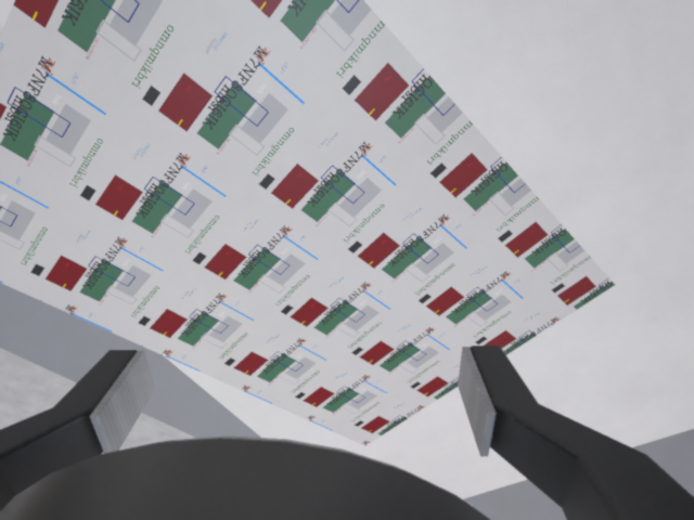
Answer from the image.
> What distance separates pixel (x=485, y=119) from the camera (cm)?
18.1 cm
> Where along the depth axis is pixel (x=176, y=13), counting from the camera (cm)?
14.8 cm
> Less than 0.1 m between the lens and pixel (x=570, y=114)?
no
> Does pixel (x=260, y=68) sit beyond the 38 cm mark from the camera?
no
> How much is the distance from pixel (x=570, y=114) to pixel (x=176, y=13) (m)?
0.164 m
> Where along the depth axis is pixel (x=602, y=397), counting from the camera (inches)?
12.4 in
